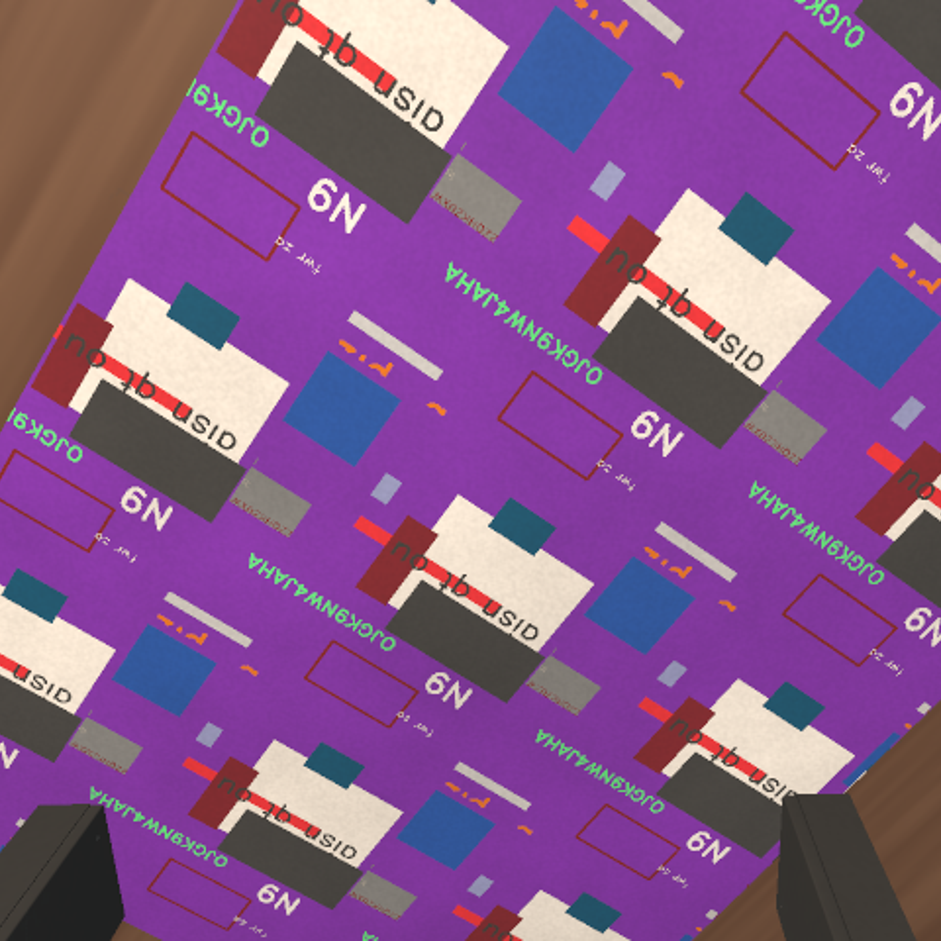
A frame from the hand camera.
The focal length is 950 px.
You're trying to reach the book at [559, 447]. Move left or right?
Right
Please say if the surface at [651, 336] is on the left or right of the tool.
Right
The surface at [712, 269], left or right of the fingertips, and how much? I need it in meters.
Right: 0.032 meters
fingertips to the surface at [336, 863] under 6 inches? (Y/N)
Y
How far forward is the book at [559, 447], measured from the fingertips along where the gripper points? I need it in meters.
0.062 meters
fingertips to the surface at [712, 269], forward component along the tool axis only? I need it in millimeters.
60 millimeters
